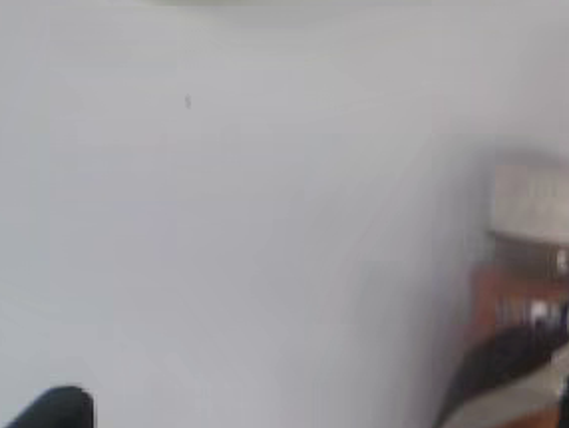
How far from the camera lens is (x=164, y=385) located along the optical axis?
0.958ft

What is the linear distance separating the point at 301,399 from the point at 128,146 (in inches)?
3.53

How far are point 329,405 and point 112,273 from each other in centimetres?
7.5

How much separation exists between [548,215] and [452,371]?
0.225ft

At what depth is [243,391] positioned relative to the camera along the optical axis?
0.291 m

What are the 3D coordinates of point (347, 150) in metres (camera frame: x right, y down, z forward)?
(0.018, -0.018, 0.277)

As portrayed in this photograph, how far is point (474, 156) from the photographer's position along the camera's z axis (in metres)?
0.276

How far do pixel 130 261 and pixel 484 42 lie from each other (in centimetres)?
11.9

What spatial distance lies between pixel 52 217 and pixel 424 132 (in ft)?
0.361

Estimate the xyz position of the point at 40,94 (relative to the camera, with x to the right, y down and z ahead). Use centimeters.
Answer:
(-6.9, -3.4, 28.0)

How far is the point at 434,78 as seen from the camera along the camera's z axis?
0.895 feet

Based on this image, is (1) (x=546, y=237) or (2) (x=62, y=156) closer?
(1) (x=546, y=237)

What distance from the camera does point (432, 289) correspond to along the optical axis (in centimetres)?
28.2

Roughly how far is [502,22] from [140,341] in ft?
0.455

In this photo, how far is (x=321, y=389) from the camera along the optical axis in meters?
0.289

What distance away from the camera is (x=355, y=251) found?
0.282m

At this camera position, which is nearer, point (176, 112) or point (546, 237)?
point (546, 237)

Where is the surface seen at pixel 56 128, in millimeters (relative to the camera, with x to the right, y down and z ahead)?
(-65, -25, 281)

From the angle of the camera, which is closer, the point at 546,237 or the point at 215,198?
the point at 546,237

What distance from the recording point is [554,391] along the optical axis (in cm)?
23.8

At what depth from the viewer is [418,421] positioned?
0.949ft
